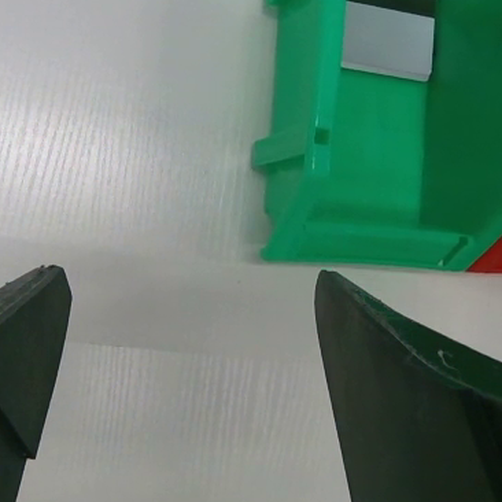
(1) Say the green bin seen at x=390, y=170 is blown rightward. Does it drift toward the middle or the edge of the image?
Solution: the edge
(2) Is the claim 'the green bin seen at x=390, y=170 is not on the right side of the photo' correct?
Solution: no
